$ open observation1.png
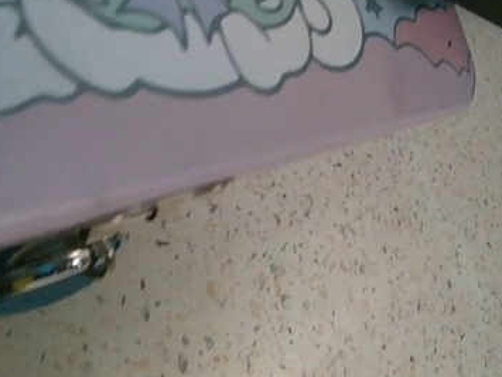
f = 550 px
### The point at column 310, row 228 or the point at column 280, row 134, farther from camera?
Probably the point at column 310, row 228.

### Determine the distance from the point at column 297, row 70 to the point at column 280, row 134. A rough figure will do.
About 11 millimeters.

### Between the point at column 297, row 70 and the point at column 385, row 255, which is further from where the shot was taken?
I'd go with the point at column 385, row 255.

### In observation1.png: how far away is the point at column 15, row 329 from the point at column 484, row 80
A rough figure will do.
~306 millimeters

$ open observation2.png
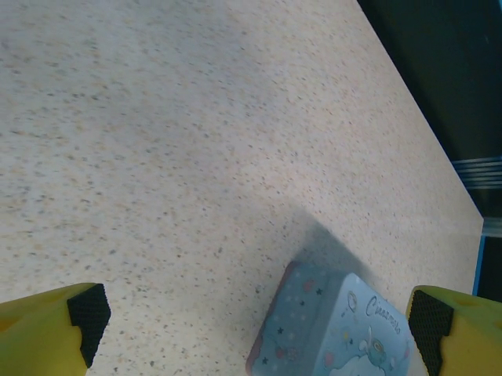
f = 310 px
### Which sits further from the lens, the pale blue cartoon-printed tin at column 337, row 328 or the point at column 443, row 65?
The point at column 443, row 65 lies farther out.

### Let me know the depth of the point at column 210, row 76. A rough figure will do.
The depth is 281 millimeters.

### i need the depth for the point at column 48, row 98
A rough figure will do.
Approximately 202 millimeters.

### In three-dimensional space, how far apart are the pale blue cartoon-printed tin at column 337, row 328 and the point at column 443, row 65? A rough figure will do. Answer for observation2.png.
It comes to 472 millimeters.

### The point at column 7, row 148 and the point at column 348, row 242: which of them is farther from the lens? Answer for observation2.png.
It would be the point at column 348, row 242.

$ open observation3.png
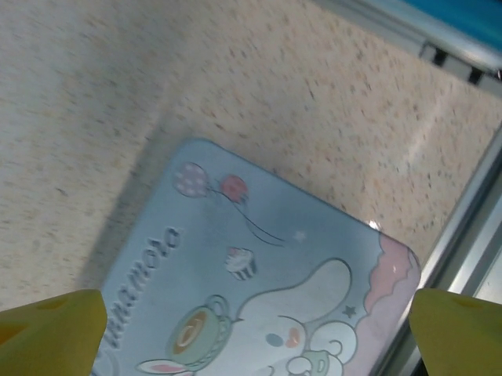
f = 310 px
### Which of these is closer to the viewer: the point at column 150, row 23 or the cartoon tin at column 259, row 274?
The cartoon tin at column 259, row 274 sits closer.

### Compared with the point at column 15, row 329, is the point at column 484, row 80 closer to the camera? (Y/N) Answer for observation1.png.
N

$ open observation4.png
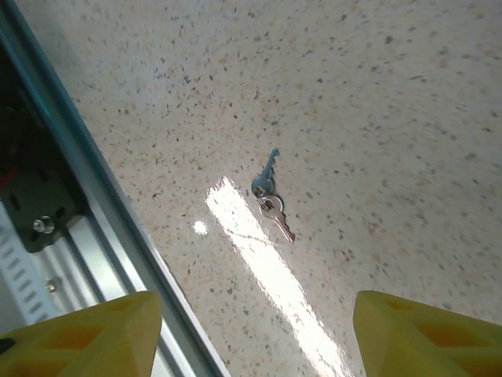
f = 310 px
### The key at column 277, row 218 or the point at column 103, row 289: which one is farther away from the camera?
I'd go with the point at column 103, row 289.

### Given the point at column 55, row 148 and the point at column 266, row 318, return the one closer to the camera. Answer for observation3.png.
The point at column 266, row 318 is nearer the lens.

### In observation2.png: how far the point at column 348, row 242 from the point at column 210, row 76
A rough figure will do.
The distance is about 278 millimeters.

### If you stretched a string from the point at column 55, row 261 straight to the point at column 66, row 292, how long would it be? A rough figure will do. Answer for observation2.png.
I'd say 146 millimeters.

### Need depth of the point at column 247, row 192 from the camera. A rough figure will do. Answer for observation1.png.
Approximately 171 millimeters.

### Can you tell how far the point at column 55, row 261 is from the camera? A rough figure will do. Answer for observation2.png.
I'd say 202 millimeters.

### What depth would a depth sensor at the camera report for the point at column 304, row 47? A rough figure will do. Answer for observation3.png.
Maybe 213 millimeters.

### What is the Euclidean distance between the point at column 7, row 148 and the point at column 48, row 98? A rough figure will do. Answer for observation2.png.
About 41 millimeters.

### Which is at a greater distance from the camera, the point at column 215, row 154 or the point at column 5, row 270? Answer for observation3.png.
The farther one is the point at column 5, row 270.

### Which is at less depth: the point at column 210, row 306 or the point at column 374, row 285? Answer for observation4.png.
The point at column 374, row 285 is in front.

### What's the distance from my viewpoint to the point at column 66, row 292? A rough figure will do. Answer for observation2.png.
Roughly 82 millimeters.

